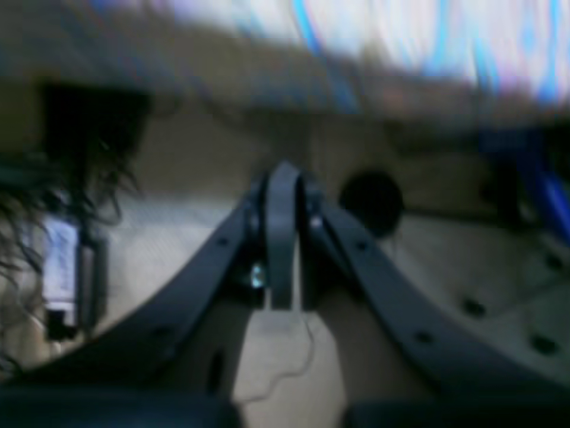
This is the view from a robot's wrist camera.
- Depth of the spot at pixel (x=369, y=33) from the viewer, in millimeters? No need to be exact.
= 170
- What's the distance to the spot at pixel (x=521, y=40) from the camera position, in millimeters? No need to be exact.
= 194
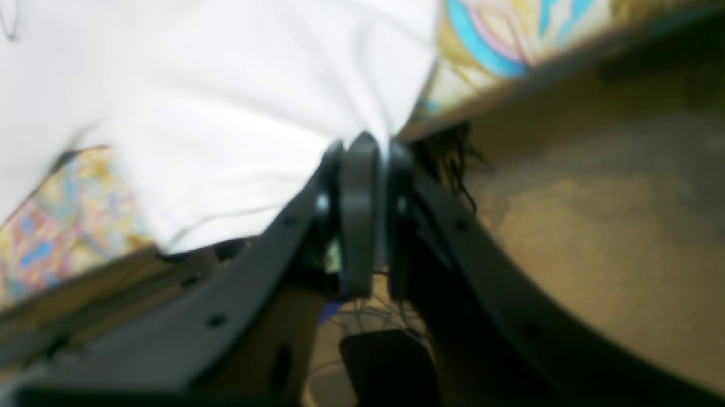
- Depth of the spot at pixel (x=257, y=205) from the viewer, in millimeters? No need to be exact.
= 154
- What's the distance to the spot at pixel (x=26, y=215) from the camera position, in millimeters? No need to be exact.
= 272
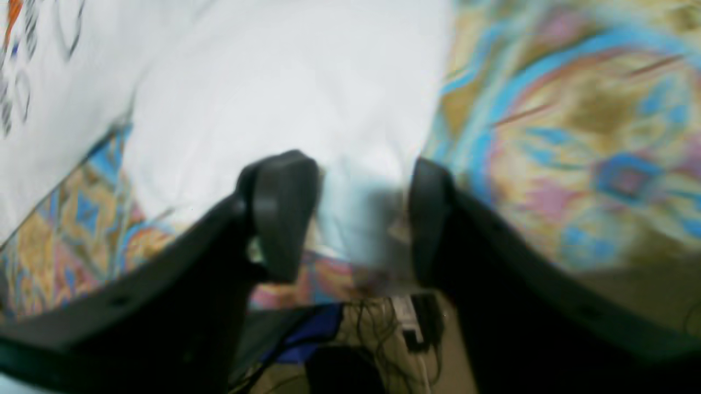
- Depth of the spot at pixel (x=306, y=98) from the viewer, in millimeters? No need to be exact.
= 133
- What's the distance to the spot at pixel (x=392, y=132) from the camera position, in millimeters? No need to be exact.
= 120
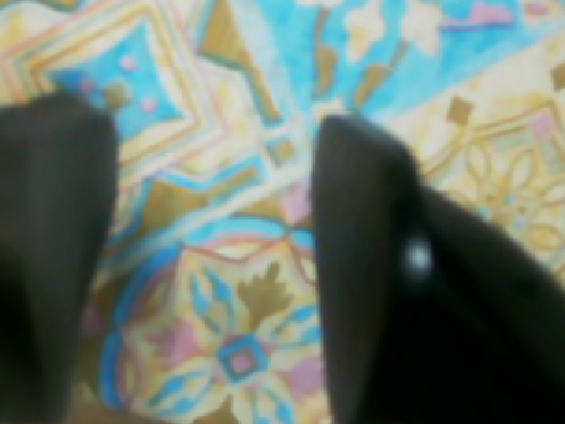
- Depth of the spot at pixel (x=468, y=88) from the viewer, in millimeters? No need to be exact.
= 238
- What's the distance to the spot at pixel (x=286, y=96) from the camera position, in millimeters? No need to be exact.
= 224
